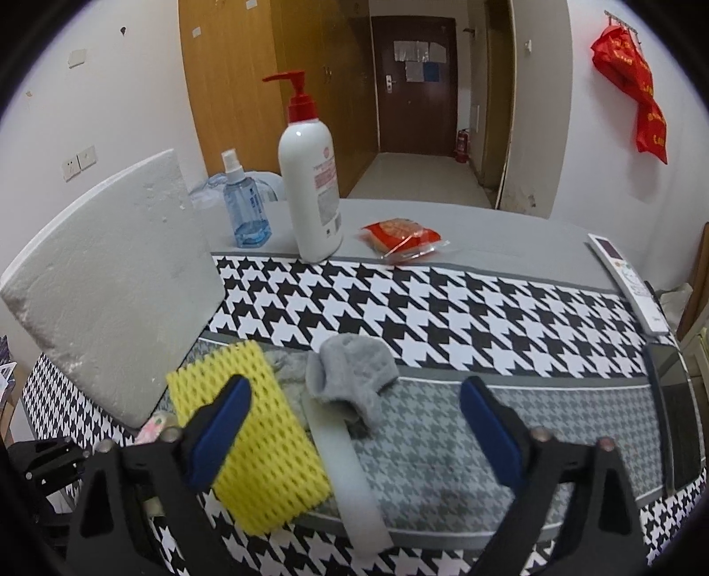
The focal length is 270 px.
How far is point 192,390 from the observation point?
0.449 feet

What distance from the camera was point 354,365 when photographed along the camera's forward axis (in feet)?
0.52

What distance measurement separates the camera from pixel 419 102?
8.873 ft

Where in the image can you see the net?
(253, 443)

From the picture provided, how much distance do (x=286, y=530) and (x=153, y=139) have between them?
1.54 m

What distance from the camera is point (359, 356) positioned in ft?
0.54

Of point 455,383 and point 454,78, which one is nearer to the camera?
point 455,383

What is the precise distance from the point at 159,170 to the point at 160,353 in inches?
5.71

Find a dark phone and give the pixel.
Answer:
[674,399]

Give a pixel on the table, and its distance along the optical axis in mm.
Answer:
(510, 235), 308 mm

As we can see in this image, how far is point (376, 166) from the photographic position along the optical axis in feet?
9.40

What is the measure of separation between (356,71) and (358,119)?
0.54m

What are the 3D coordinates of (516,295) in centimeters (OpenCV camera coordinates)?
(15.7, -0.6, 23.1)

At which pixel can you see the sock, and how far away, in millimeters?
(355, 377), 154 millimeters

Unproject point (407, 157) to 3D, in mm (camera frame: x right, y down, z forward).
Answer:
(685, -1871, 3119)

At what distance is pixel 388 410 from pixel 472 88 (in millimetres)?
3644

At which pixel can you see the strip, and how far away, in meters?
(350,470), 0.129 meters

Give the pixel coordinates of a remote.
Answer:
(629, 279)

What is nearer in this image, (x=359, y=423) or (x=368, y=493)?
(x=368, y=493)

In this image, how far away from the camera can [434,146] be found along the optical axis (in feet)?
10.15

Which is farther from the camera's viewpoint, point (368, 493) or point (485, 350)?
point (485, 350)

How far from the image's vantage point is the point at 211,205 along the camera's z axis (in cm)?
110.9

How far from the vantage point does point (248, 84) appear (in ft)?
3.06
